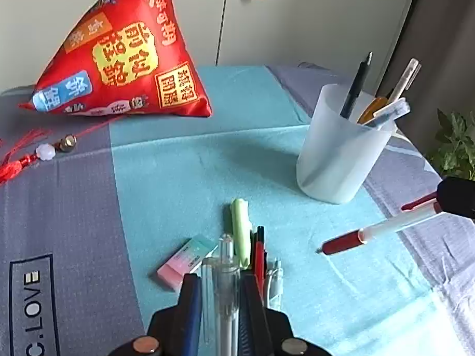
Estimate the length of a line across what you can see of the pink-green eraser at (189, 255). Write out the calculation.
Physical span: about 4.9 cm
Edges: (164, 284), (206, 237)
Span in the image = sqrt((206 - 164)^2 + (284 - 237)^2) = 63 px
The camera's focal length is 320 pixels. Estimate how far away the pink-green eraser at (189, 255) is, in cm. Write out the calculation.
Depth = focal length * physical span / span in the image = 320 * 4.9 / 63 = 24.9 cm
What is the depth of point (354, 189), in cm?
29.5
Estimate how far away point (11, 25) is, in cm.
44.1
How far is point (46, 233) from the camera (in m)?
0.236
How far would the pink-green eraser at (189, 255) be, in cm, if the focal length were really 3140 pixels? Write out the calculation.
Depth = focal length * physical span / span in the image = 3140 * 4.9 / 63 = 244.2 cm
